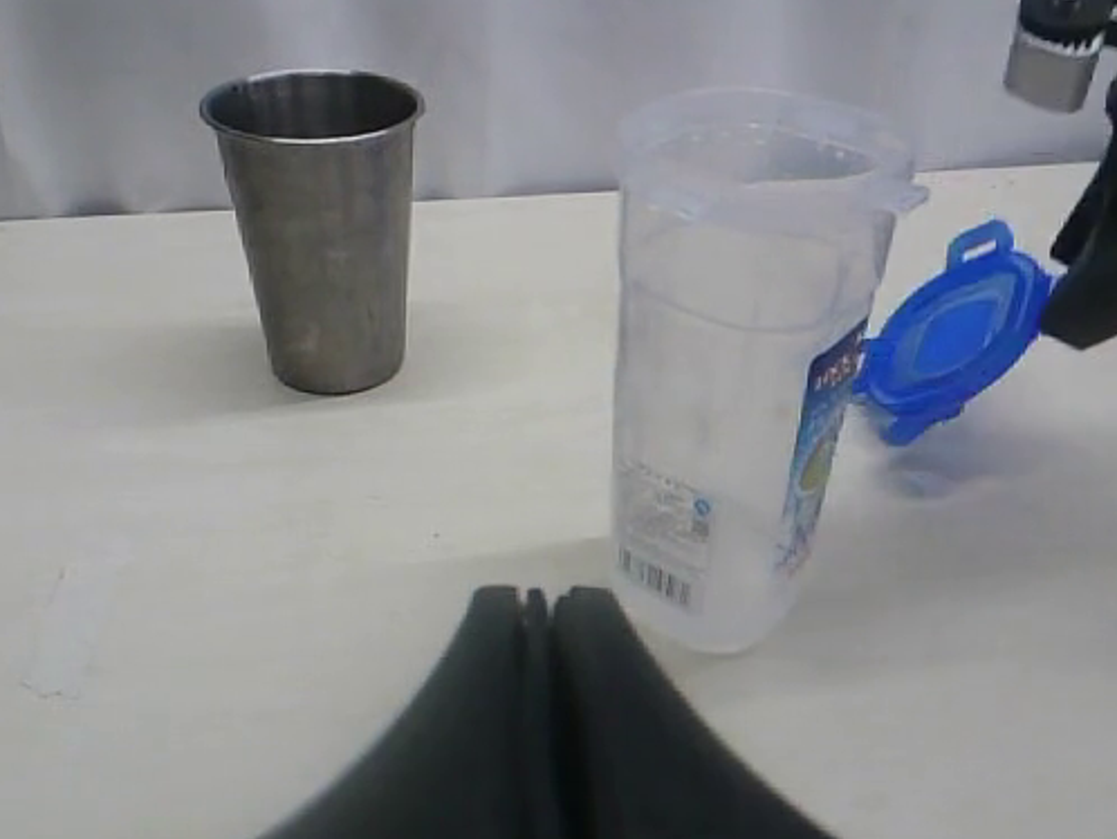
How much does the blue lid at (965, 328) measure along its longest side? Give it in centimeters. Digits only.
9.2

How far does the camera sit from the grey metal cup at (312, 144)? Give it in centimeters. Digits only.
41.4

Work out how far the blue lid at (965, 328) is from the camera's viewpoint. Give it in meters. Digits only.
0.406

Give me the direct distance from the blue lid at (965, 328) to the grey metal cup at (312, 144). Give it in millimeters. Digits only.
251

